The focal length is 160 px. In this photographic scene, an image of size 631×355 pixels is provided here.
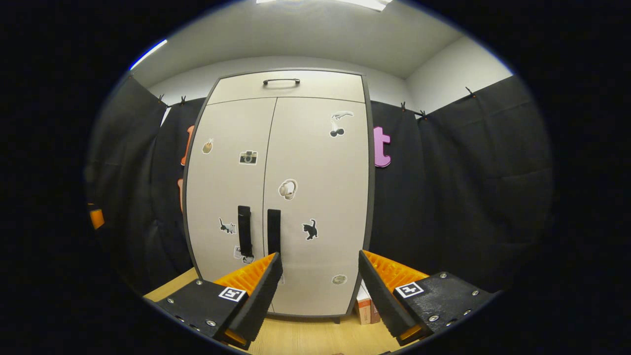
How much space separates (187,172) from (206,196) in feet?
0.40

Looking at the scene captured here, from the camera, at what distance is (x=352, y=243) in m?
0.38

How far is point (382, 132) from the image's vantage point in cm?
101.4

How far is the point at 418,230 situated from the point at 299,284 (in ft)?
3.31

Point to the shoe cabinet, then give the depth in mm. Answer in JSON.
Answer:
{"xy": [278, 196], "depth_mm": 388}

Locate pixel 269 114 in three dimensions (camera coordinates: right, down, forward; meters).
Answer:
(-0.135, -0.220, 0.407)

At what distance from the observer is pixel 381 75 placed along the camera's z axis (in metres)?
1.66

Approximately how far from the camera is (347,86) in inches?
17.00

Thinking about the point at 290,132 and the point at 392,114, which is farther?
the point at 392,114

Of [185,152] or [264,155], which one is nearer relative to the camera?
[264,155]

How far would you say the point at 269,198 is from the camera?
387 millimetres

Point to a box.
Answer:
(364, 305)

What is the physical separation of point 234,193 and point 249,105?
0.31 metres

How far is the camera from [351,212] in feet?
1.27

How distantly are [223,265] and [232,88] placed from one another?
683 mm

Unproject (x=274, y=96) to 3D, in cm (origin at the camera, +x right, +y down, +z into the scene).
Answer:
(-12.9, -29.9, 41.5)

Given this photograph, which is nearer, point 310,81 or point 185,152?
point 310,81

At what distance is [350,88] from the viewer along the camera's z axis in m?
0.43

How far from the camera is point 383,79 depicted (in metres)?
1.65
